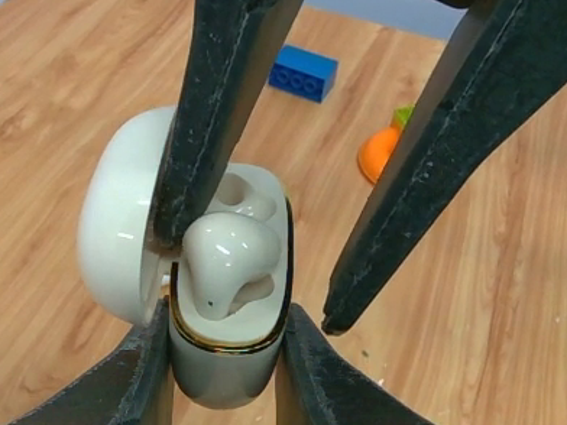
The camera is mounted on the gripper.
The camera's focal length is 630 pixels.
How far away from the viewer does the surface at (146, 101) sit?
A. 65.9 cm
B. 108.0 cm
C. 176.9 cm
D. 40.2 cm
A

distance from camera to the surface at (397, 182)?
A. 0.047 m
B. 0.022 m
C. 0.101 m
C

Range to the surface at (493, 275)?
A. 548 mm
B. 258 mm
A

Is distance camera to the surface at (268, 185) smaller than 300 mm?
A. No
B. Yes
B

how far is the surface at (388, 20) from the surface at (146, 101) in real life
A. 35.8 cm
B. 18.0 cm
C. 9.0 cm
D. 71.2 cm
A

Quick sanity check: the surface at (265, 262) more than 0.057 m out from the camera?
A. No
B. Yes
B

